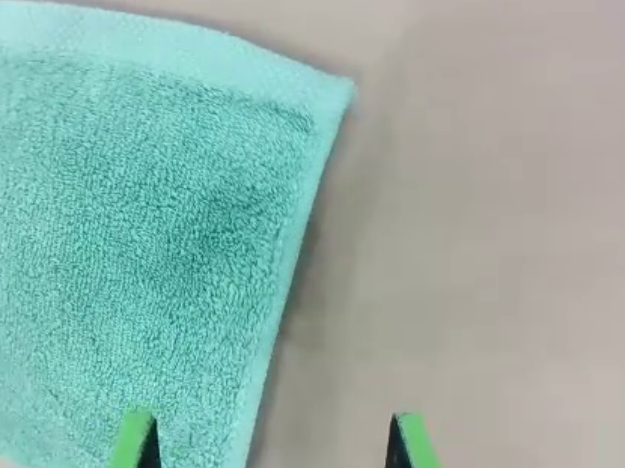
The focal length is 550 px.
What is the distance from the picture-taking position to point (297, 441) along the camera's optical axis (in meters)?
0.193

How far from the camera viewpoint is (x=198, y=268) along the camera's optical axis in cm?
17.9

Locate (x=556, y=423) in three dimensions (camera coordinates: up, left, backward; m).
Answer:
(-0.073, -0.096, -0.190)

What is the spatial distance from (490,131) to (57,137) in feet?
0.470

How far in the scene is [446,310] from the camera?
0.180m

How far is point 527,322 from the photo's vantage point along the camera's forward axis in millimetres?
181

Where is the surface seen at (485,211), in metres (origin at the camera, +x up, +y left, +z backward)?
(0.008, -0.057, -0.173)

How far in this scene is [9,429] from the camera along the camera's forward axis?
196 mm

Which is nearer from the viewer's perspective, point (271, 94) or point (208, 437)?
point (271, 94)

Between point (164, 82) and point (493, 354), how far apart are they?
14.5cm

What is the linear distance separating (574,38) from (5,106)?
0.643ft

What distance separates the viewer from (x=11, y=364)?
0.189 meters

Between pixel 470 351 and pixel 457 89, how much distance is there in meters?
0.089

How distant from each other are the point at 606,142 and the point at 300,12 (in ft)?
0.362

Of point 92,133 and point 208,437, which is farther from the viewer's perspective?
point 208,437

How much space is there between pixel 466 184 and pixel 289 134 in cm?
5.8

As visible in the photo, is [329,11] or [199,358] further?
[199,358]

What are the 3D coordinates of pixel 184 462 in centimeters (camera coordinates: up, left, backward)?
(-8.9, 4.9, -19.5)

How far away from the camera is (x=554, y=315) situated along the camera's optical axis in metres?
0.180

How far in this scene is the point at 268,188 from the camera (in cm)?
17.2

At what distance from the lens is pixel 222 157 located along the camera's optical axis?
0.171 metres
